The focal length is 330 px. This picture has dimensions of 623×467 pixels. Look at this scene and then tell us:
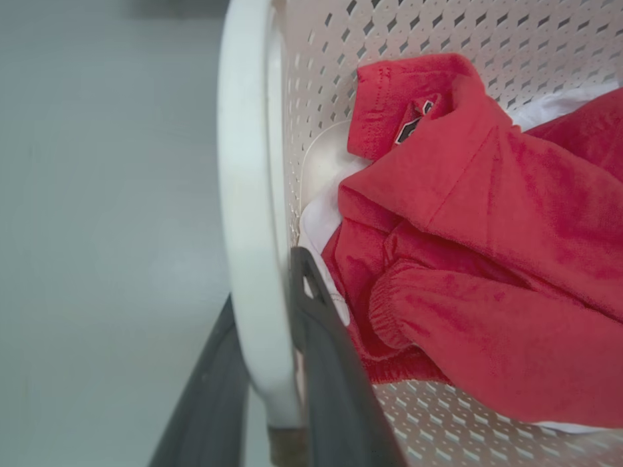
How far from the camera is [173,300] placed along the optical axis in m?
0.221

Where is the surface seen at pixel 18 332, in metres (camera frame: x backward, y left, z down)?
(-0.198, 0.205, 0.070)

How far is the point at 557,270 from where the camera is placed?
144 mm

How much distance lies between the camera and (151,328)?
215 mm

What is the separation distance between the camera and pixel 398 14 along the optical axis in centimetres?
15.8

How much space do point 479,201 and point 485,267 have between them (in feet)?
0.100

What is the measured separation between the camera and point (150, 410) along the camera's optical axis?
8.07 inches

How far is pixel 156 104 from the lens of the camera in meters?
0.245

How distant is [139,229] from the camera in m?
0.226

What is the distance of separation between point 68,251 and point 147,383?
11.1 centimetres

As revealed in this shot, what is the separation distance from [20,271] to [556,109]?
1.267 feet

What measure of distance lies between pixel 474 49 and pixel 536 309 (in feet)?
0.452

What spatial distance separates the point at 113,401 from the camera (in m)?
0.202

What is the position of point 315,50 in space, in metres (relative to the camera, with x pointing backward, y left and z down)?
(-0.155, -0.002, -0.086)

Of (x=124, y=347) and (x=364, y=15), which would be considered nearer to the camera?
(x=364, y=15)

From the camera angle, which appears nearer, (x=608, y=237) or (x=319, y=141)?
(x=608, y=237)

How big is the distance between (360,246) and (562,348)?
0.095 metres

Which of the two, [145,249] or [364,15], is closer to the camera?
[364,15]

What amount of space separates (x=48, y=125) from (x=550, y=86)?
35.4cm

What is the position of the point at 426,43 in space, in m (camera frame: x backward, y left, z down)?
(-0.178, -0.060, -0.099)

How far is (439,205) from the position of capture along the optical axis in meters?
0.154
